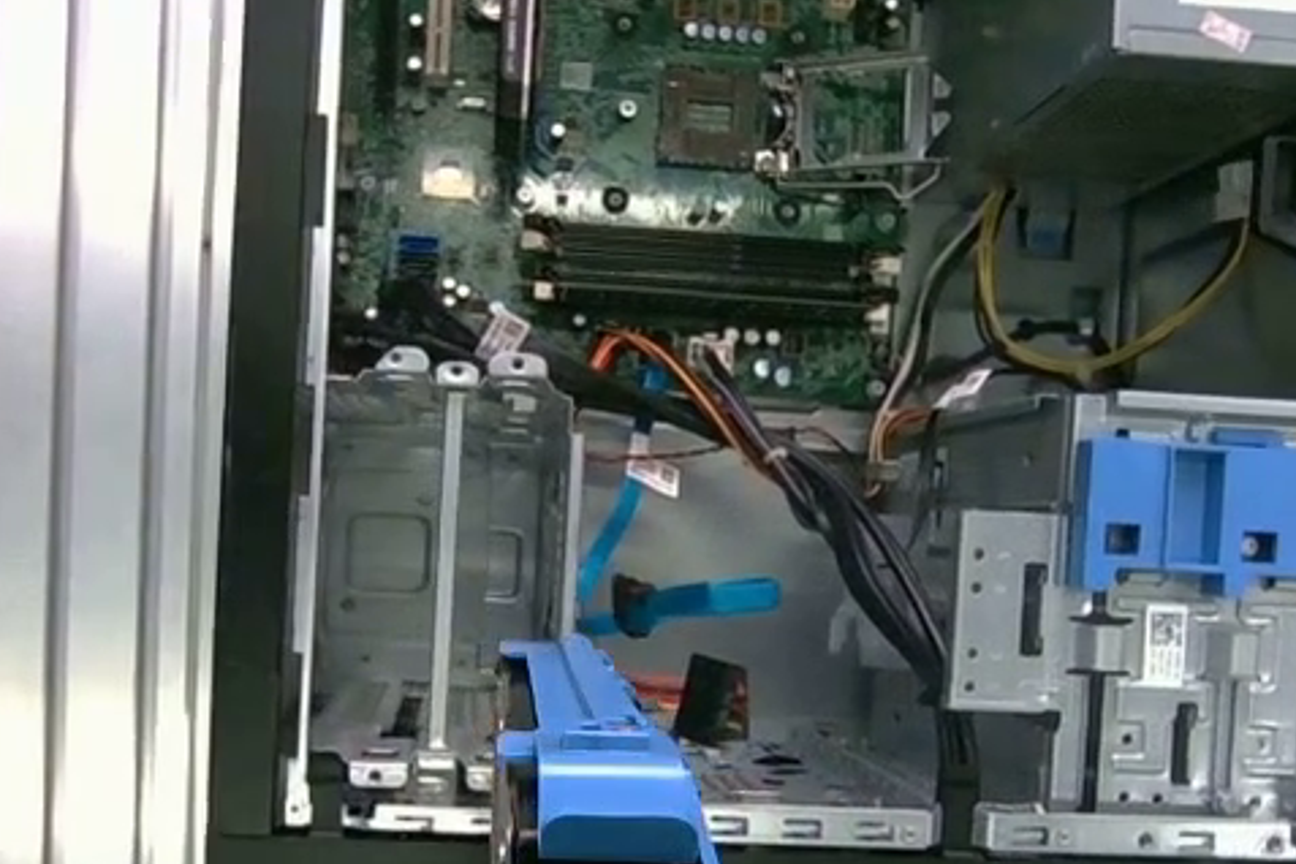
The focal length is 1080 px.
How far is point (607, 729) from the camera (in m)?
0.140
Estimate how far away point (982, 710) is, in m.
0.352
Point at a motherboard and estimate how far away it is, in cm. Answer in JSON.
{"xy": [639, 107], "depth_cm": 46.0}
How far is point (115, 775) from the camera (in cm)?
47.7
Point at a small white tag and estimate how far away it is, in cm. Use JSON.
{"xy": [1164, 620], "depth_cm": 32.7}
